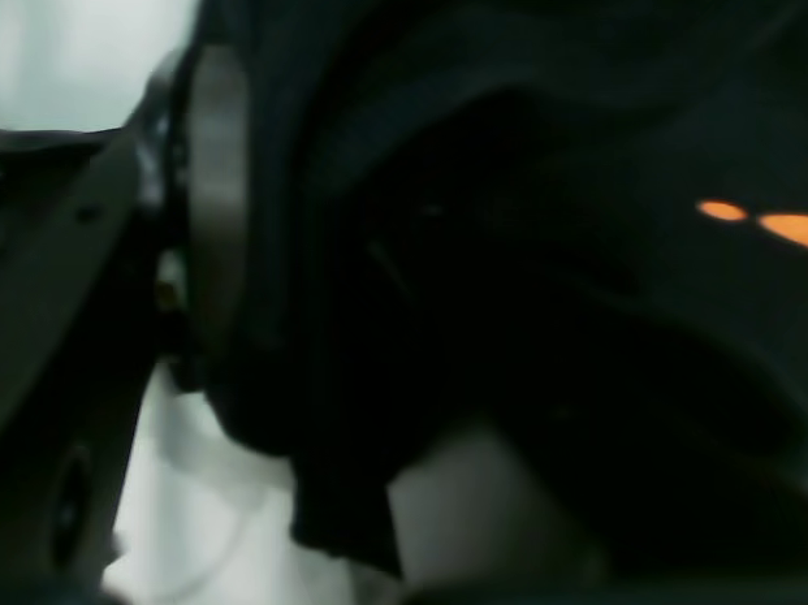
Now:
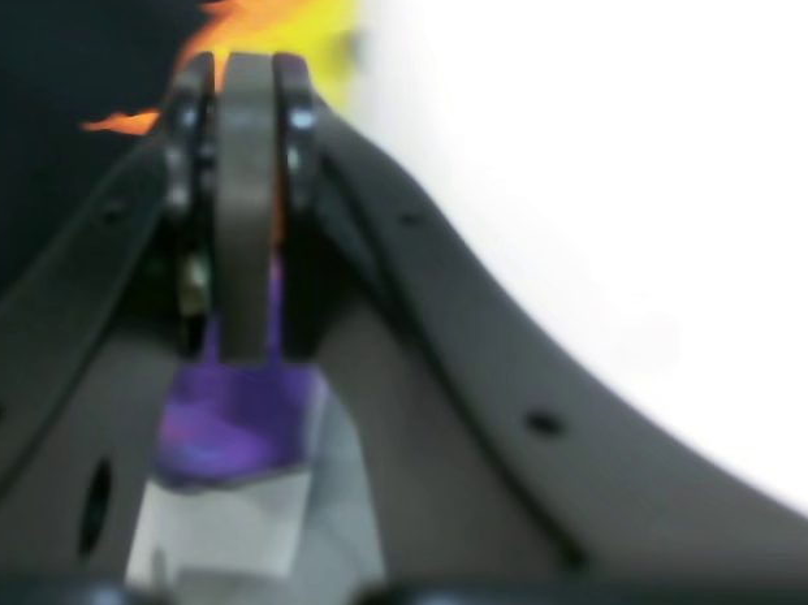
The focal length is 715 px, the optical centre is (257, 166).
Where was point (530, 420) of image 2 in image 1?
on the gripper
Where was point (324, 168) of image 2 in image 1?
on the gripper
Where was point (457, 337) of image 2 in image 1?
on the gripper
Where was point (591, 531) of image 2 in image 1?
on the gripper
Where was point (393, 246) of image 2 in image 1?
on the gripper
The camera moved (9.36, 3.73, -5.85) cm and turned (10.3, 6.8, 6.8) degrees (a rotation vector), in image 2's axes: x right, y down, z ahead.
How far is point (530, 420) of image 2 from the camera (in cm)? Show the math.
Match in image 1: it moves with the camera, so can't triangulate
Depth ≈ 5.9 cm
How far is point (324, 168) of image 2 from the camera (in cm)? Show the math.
Match in image 1: it moves with the camera, so can't triangulate
Depth ≈ 9.5 cm
